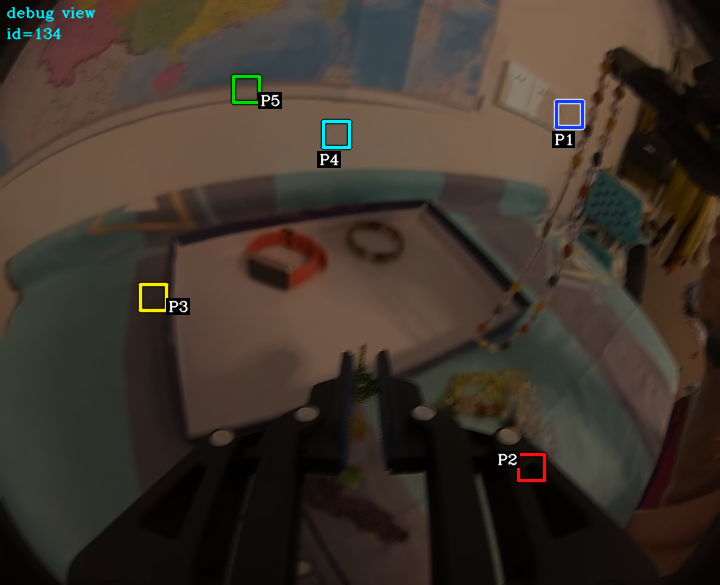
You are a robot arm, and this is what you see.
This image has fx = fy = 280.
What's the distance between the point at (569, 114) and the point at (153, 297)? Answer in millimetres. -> 809 mm
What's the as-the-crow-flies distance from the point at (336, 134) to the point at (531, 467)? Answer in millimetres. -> 348 mm
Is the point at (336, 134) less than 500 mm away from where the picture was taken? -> yep
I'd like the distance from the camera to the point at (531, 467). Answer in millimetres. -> 52 mm
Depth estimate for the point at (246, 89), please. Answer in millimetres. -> 213 mm
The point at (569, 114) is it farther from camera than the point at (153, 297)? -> yep
